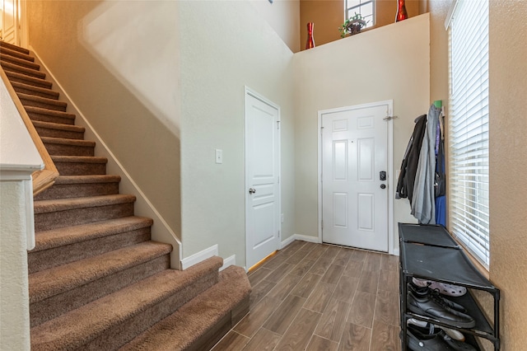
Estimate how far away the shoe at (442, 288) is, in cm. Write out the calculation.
Edge pixels: (412, 282), (466, 292)
True span parallel to the image plane ≈ 33.6 cm
Span in the image = sqrt((466 - 412)^2 + (292 - 282)^2) = 55 px
Focal length ≈ 230 px
Depth = focal length * true span / span in the image = 230 * 33.6 / 55 = 140.5 cm
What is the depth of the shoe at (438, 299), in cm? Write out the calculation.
Edge pixels: (409, 289), (464, 307)
True span parallel to the image plane ≈ 34.0 cm
Span in the image = sqrt((464 - 409)^2 + (307 - 289)^2) = 58 px
Depth = focal length * true span / span in the image = 230 * 34.0 / 58 = 134.8 cm
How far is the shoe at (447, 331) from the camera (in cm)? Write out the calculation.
Edge pixels: (408, 319), (465, 338)
True span parallel to the image plane ≈ 35.1 cm
Span in the image = sqrt((465 - 408)^2 + (338 - 319)^2) = 60 px
Depth = focal length * true span / span in the image = 230 * 35.1 / 60 = 134.6 cm
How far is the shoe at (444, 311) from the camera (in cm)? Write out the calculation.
Edge pixels: (407, 298), (474, 320)
True span parallel to the image plane ≈ 37.1 cm
Span in the image = sqrt((474 - 407)^2 + (320 - 298)^2) = 71 px
Depth = focal length * true span / span in the image = 230 * 37.1 / 71 = 120.2 cm
